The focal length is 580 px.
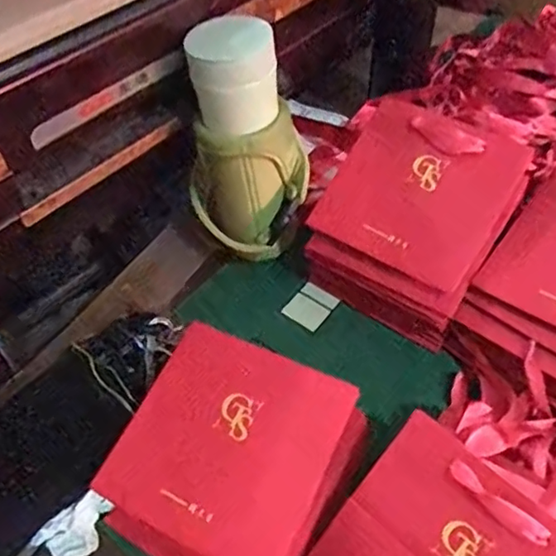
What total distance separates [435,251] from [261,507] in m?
0.24

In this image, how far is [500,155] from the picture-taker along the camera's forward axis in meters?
0.48

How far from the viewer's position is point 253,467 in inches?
15.57

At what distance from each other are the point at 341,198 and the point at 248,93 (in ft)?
0.39

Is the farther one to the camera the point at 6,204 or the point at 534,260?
the point at 534,260

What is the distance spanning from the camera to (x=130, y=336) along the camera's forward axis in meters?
0.50

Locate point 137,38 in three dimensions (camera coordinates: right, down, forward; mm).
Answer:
(-102, -175, 426)

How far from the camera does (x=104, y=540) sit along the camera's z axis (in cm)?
42.1

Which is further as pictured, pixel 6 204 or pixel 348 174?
pixel 348 174

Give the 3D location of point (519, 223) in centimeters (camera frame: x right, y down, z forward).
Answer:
(20.0, -4.5, 48.4)

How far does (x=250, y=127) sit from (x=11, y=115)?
0.18 meters

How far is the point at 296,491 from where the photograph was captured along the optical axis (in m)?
0.40

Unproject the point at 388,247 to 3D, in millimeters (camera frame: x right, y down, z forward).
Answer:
(92, -25, 488)

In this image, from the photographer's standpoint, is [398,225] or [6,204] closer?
[6,204]

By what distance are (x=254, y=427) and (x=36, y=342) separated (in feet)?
0.84

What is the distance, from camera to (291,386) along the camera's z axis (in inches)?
16.08

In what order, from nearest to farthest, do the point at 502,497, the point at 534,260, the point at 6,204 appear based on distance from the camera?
the point at 502,497
the point at 6,204
the point at 534,260

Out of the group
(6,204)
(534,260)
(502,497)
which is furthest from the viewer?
(534,260)

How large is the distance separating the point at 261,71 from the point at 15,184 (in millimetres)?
200

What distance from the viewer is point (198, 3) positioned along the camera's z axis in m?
0.45

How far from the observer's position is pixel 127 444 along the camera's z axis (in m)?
0.41

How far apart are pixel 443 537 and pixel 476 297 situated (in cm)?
18.6

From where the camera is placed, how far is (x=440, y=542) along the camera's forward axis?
366 millimetres
